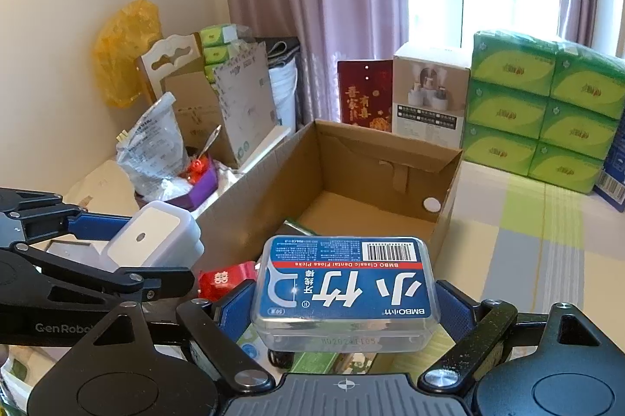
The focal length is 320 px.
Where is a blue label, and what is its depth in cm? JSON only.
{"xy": [316, 277], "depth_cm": 13.0}
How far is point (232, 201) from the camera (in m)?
0.34
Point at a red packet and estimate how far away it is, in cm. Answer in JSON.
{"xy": [364, 80], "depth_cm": 53.7}
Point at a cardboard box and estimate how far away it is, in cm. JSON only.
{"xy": [438, 72], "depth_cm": 47.3}
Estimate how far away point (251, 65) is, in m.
1.15
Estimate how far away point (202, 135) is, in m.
1.09
